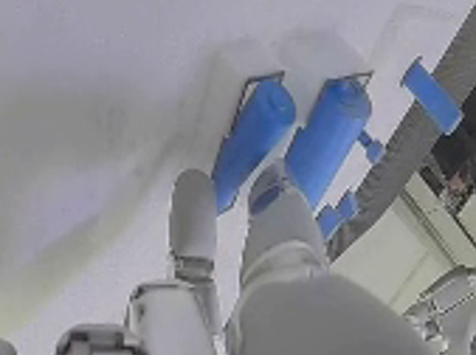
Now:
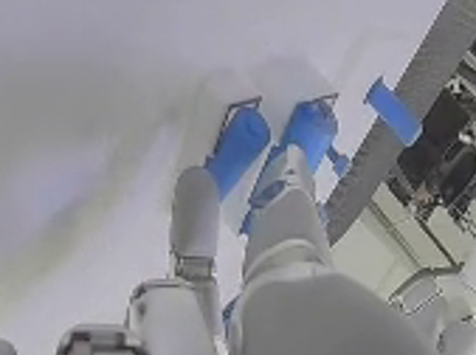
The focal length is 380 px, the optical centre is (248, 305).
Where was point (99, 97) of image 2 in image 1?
[95, 68]
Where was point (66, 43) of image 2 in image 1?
[50, 6]
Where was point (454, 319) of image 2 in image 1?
out of view
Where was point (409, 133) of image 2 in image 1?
[448, 121]
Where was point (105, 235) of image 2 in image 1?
[110, 221]
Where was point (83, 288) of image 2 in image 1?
[87, 278]
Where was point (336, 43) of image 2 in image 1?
[371, 17]
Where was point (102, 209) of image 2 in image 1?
[105, 194]
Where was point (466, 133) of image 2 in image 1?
out of view
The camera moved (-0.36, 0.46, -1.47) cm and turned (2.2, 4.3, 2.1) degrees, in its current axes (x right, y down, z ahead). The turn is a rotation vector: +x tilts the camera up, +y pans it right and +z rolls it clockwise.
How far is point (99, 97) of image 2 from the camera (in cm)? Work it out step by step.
Match in image 1: (95, 68)
Lens distortion: too large to triangulate
Depth: about 9.2 cm
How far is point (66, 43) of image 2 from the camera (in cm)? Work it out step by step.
Match in image 1: (50, 6)
Lens distortion: too large to triangulate
Depth: about 7.3 cm
